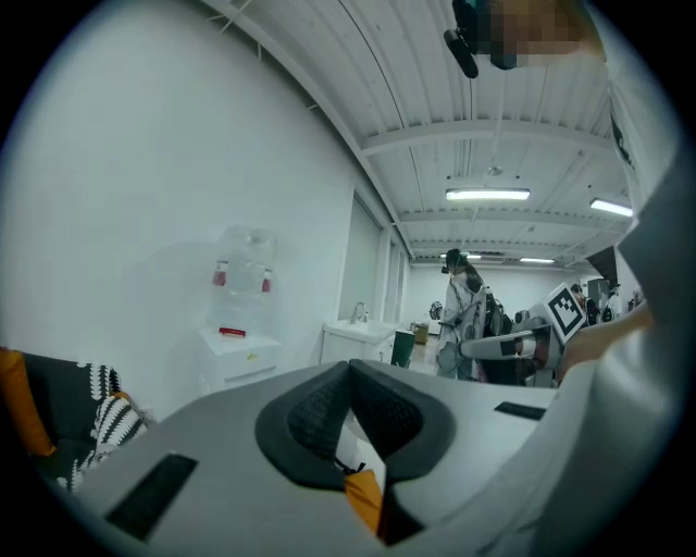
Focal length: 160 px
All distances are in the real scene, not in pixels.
A straight line from the spot at pixel column 209, row 202 to the spot at pixel column 314, row 327 would be 1159 mm long.
The straight-line distance between the spot at pixel column 386, row 337 and the spot at pixel column 357, row 312 is 454 mm.
distance from the spot at pixel column 285, row 277 to the spot at pixel column 272, row 183 is roughly 635 mm
From the viewpoint of this photo, the spot at pixel column 241, row 281 is 568 mm away.
The spot at pixel column 314, row 327 appears at a camera distance of 1353 mm.
The range offset of the spot at pixel column 386, row 337 beyond the spot at pixel column 272, row 183 is 644 mm.
The camera's distance to the spot at pixel column 209, row 202 comes out to 623 mm.
